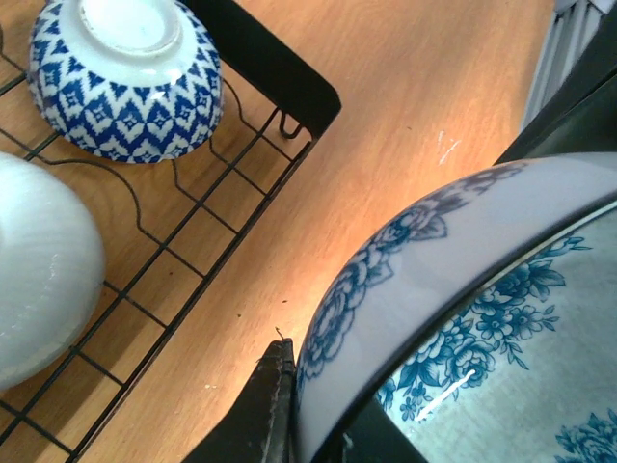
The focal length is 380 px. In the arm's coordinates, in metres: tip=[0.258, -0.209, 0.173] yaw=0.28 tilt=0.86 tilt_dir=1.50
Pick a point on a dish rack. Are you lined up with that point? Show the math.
Dish rack: at (241, 169)
Where the gripper would land if it went straight down: (212, 360)
Gap right in the picture ≈ 0.009 m
Gap up in the picture ≈ 0.136 m
Picture right, in the arm's axes = (cos(yaw), sin(yaw)) = (cos(0.28), sin(0.28)) = (0.961, 0.276)
Picture up, in the arm's axes = (-sin(yaw), cos(yaw)) = (-0.276, 0.961)
Move = gap right × picture right + gap up × picture up = 0.009 × (0.961, 0.276) + 0.136 × (-0.276, 0.961) = (-0.029, 0.133) m
New position = tip + move = (0.258, -0.209) + (-0.029, 0.133) = (0.229, -0.076) m
Length of the move = √((-0.029)² + 0.133²) = 0.136 m
Lined up (within 0.02 m)? 0.136 ≥ 0.02, so no
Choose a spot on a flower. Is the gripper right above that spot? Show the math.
Flower: at (525, 323)
Where the gripper would land if it went straight down: (212, 360)
Gap right in the picture ≈ 0.066 m
Gap up in the picture ≈ 0.012 m
Picture right, in the arm's axes = (cos(yaw), sin(yaw)) = (cos(0.28), sin(0.28)) = (0.961, 0.276)
Picture up, in the arm's axes = (-sin(yaw), cos(yaw)) = (-0.276, 0.961)
Move = gap right × picture right + gap up × picture up = 0.066 × (0.961, 0.276) + 0.012 × (-0.276, 0.961) = (0.060, 0.030) m
New position = tip + move = (0.258, -0.209) + (0.060, 0.030) = (0.318, -0.179) m
Length of the move = √(0.060² + 0.030²) = 0.067 m
Lined up (within 0.02 m)? 0.067 ≥ 0.02, so no
